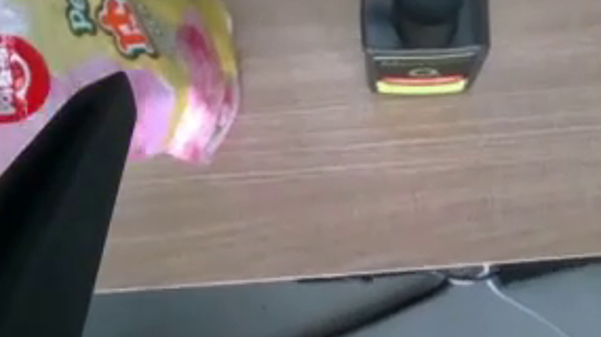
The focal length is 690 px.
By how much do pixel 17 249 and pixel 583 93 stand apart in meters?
0.35

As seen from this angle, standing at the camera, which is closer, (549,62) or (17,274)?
(17,274)

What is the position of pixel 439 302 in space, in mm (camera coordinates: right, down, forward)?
(214, 206, 1069)

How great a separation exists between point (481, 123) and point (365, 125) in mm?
67

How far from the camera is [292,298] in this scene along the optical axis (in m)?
1.10

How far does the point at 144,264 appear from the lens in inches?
16.58

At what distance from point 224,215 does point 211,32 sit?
109 mm

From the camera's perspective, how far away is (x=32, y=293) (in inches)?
3.33

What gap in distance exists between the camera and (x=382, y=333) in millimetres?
1081

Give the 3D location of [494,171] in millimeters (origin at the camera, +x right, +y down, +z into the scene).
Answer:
(110, 2, 387)

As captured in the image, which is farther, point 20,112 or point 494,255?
point 494,255

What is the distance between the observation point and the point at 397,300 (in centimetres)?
107.7

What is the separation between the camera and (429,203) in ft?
1.29

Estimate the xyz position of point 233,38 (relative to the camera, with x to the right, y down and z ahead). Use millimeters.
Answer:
(-41, -79, 417)

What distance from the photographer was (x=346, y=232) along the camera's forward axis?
1.316 ft

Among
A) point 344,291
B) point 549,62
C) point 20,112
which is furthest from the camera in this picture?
point 344,291

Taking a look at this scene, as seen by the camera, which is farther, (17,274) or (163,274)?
(163,274)

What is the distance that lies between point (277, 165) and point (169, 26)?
0.375 ft

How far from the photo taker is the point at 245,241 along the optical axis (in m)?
0.41

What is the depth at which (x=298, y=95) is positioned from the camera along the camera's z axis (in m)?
0.41

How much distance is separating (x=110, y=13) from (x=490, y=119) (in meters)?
0.22

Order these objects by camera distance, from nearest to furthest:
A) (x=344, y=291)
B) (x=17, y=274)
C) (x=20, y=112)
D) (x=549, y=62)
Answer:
(x=17, y=274) < (x=20, y=112) < (x=549, y=62) < (x=344, y=291)
